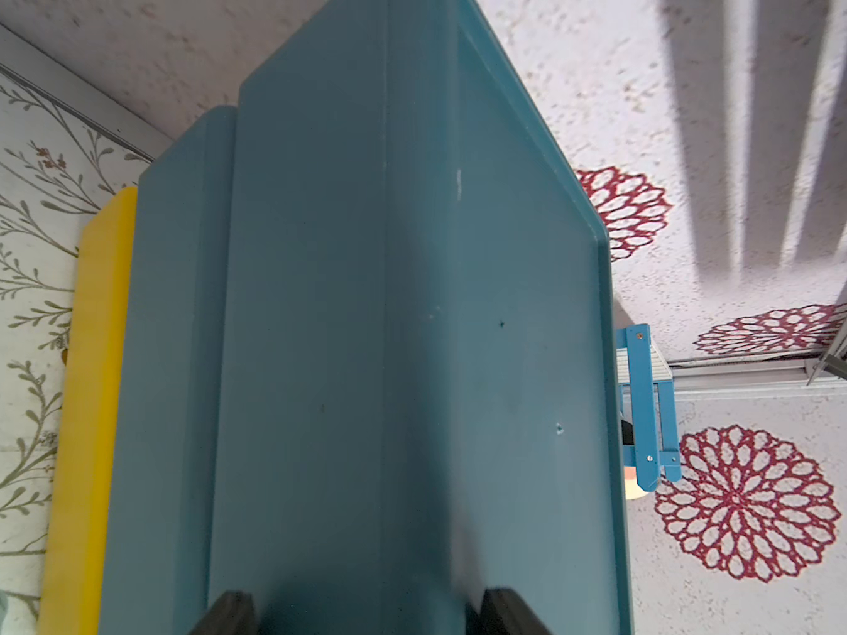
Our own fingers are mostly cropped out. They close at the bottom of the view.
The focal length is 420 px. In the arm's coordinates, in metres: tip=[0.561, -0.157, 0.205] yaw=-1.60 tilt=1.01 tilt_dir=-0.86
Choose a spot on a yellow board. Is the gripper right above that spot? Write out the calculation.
Yellow board: at (70, 613)
Where the gripper would land: (378, 611)
Gap right in the picture ~ -0.020 m
Gap up in the picture ~ -0.029 m
Picture right, in the arm's axes = (cos(yaw), sin(yaw)) = (cos(-1.60), sin(-1.60)) = (-0.029, -1.000)
Picture up, in the arm's axes = (-sin(yaw), cos(yaw)) = (1.000, -0.029)
Move = gap right * picture right + gap up * picture up = -0.020 * (-0.029, -1.000) + (-0.029) * (1.000, -0.029) = (-0.028, 0.021) m
Goal = tip + move = (0.561, -0.157) + (-0.028, 0.021) = (0.533, -0.136) m
Length of the move = sqrt((-0.028)**2 + 0.021**2) = 0.035 m
Lined up (within 0.02 m)? 0.035 >= 0.02, so no
